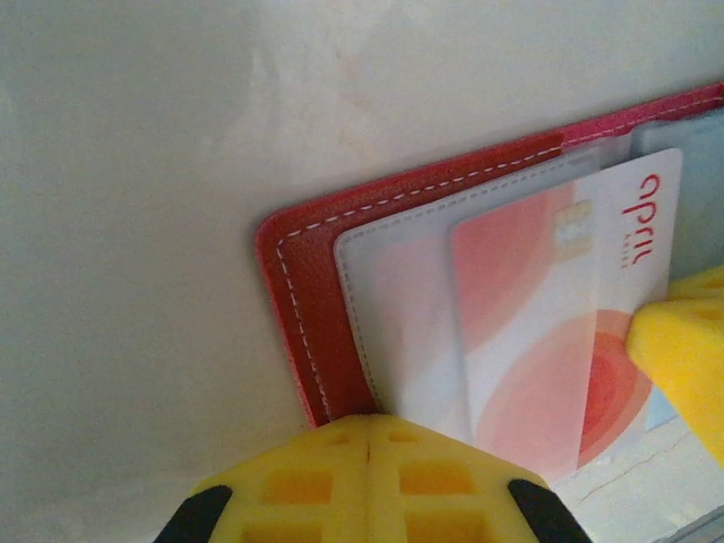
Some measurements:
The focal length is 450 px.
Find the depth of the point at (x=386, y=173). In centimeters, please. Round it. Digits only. 7
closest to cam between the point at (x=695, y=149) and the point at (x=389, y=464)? point at (x=389, y=464)
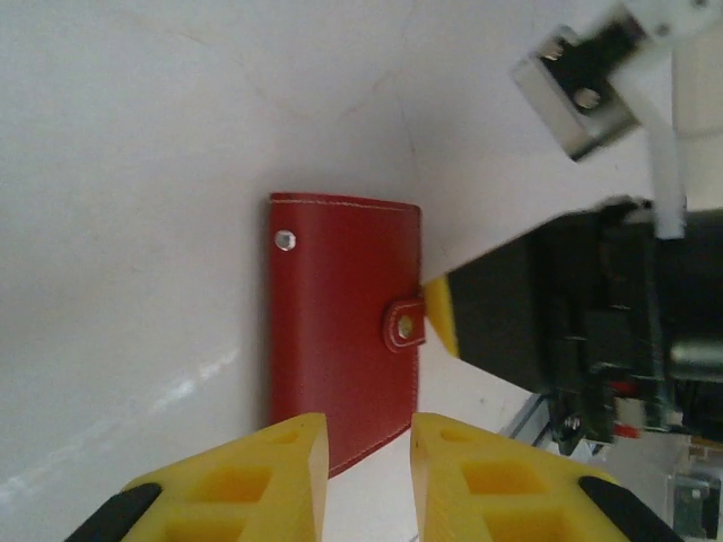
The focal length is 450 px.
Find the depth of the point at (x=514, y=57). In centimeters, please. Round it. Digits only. 26
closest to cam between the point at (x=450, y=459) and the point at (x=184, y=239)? point at (x=450, y=459)
